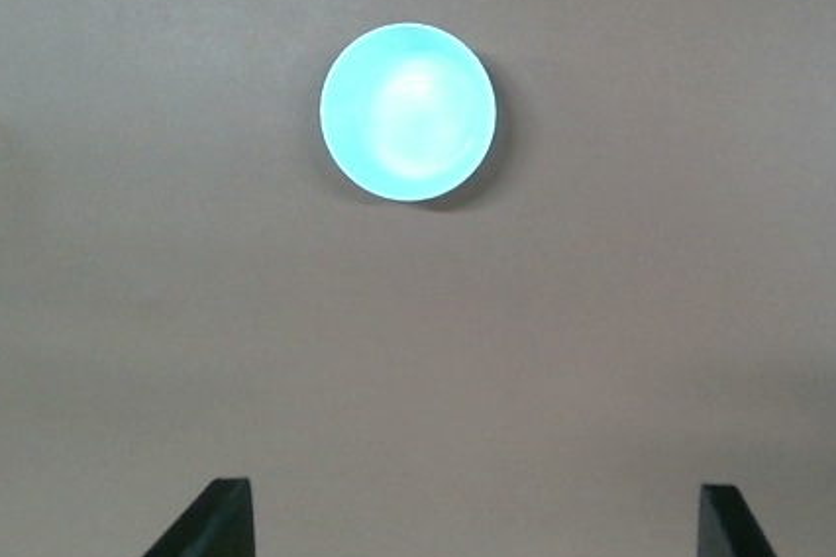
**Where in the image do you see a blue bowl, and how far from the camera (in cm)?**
[407, 112], 56 centimeters

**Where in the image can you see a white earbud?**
I can't spot any white earbud.

